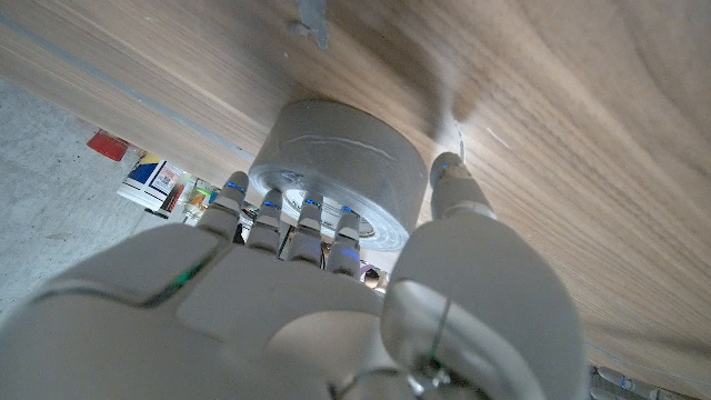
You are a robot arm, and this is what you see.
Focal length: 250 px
[request] Say whether the tape near [332, 156] is located less than 20 centimeters from the camera that shot this. Return a boolean.
[reply] true
[request] How far is the point at [567, 198] away from the tape near [332, 156], in centimetres?
[reply] 14.7 centimeters
[request] Tell me how far into the scene the point at [618, 339] sits, measured from the camera. (in centimetres)
[reply] 36.8 centimeters
[request] Could you figure out which of the point at [631, 329] and the point at [358, 93] is farther away?
[reply] the point at [631, 329]
